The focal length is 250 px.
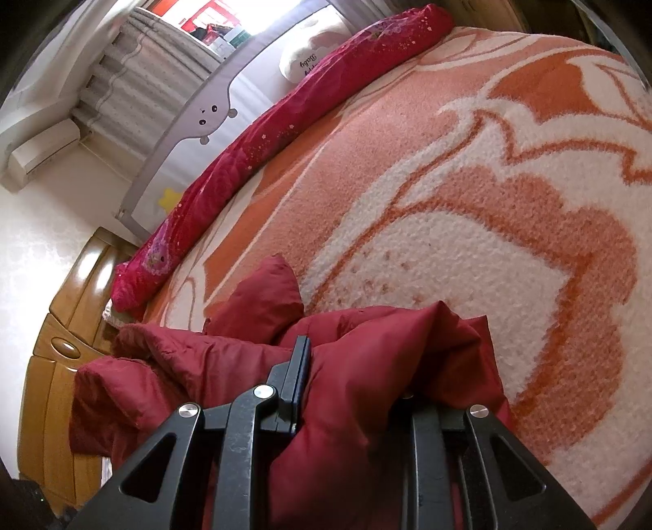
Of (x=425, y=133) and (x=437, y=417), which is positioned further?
(x=425, y=133)

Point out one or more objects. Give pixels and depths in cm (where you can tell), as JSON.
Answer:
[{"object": "jacket", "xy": [265, 297], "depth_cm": 21.2}, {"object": "long crimson rolled quilt", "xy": [285, 122], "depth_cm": 58.5}, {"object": "wooden cabinet", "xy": [53, 359]}, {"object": "grey bed rail", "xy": [195, 114], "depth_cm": 93.3}]

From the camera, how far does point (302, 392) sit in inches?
3.40

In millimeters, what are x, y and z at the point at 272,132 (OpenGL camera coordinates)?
(-159, 409, -600)

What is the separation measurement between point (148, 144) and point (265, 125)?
5.529 feet

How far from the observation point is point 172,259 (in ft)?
2.543

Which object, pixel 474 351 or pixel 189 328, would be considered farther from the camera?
pixel 189 328

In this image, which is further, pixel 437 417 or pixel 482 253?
pixel 482 253

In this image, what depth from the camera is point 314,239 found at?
293 mm

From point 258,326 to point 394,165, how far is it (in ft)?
0.741

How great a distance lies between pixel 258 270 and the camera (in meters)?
0.231

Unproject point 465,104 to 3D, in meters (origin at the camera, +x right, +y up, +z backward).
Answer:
(0.177, 0.227, -0.231)

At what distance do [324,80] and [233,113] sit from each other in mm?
700

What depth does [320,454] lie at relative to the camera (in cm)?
6.7

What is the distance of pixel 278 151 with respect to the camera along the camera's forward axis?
0.625 m

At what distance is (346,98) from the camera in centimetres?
54.6

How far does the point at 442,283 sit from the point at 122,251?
1804 millimetres

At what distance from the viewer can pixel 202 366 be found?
0.417ft
